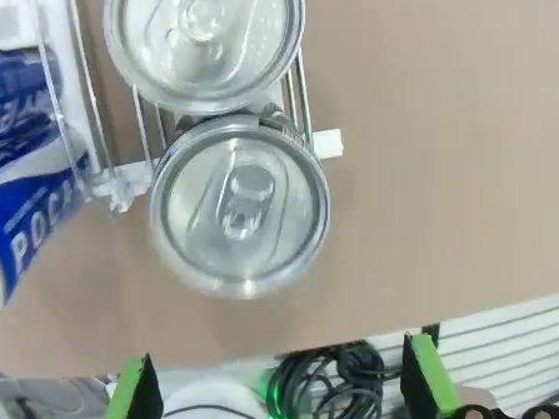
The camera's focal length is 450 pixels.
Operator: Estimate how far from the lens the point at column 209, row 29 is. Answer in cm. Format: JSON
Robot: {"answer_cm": 11.3}
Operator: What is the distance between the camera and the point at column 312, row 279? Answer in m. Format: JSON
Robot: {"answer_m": 0.315}
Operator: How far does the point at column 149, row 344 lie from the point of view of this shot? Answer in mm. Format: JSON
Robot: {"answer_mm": 318}
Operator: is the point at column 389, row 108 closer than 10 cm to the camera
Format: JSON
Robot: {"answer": false}
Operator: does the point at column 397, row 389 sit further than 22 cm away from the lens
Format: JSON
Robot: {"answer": true}
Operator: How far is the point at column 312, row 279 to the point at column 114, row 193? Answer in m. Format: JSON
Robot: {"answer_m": 0.147}
